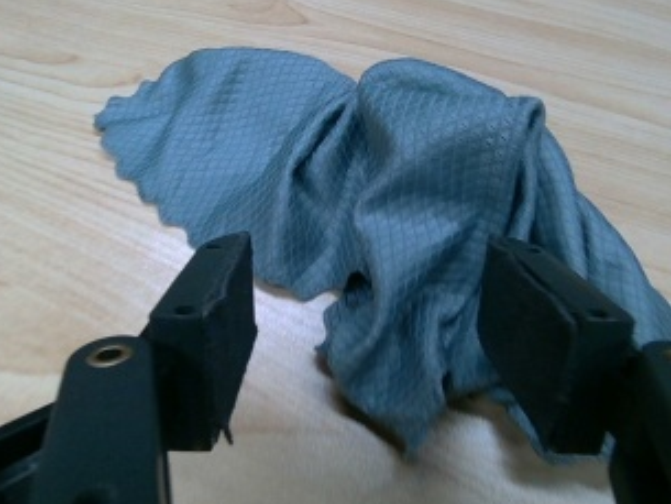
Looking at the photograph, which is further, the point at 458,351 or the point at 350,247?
the point at 350,247

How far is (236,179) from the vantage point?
6.28 inches

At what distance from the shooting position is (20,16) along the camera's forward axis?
0.707 ft

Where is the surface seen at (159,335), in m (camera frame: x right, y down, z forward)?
(-0.026, 0.012, 0.069)

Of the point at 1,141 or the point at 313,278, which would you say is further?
the point at 1,141

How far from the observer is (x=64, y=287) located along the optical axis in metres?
0.141

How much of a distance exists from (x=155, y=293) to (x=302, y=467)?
6.5 cm

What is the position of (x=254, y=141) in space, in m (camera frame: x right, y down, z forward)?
(-0.029, -0.038, 0.167)

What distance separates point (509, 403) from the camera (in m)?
0.121

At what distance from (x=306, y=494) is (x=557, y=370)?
0.070 metres

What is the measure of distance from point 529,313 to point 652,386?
0.021 metres

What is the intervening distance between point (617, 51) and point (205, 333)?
0.218 meters

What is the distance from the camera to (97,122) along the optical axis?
0.577ft

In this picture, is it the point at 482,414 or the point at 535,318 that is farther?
the point at 482,414

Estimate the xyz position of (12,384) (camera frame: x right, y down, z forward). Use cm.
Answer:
(-8.6, 3.5, 12.5)

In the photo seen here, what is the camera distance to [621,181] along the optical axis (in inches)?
6.55

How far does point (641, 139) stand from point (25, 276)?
216mm

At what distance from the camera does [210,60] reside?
177 millimetres

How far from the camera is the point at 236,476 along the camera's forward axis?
0.114 metres

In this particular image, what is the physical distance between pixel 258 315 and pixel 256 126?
7.1cm

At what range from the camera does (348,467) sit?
4.55 inches

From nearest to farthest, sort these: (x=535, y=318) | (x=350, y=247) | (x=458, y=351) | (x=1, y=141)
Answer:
(x=535, y=318), (x=458, y=351), (x=350, y=247), (x=1, y=141)

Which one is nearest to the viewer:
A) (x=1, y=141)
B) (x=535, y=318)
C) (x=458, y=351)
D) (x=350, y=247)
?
(x=535, y=318)
